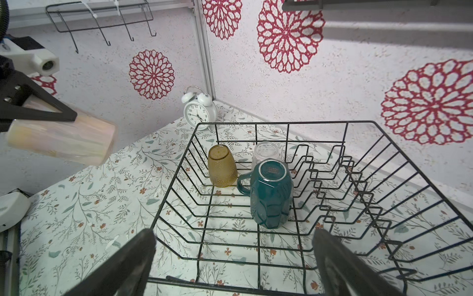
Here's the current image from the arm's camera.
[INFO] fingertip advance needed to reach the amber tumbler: 25.9 centimetres
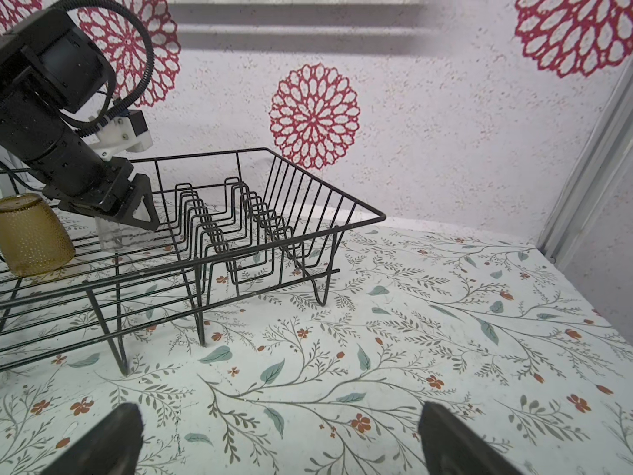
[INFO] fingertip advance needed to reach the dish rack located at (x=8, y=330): 18.9 centimetres
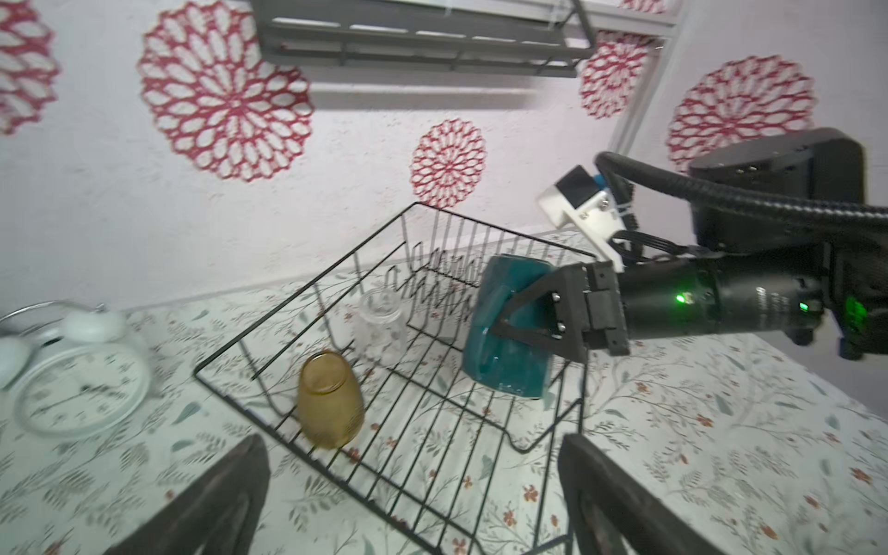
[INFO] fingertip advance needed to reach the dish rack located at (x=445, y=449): 17.0 centimetres
